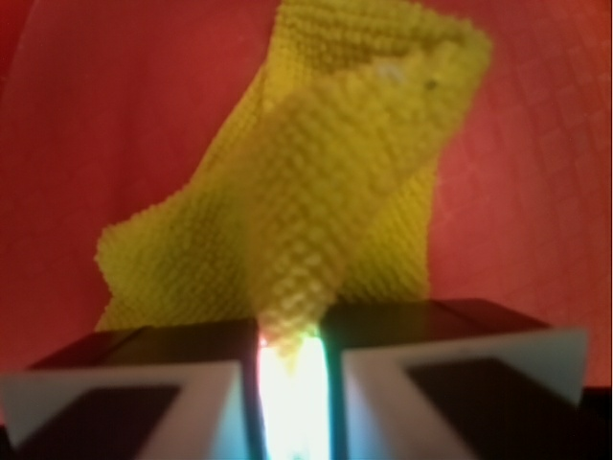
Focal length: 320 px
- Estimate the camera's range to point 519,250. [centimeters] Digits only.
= 7.2
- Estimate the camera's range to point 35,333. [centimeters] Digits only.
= 7.7
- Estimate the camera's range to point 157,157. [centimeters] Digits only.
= 6.9
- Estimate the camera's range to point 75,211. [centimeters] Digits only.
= 7.1
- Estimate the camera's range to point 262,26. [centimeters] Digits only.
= 6.4
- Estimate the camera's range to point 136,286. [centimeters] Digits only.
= 6.8
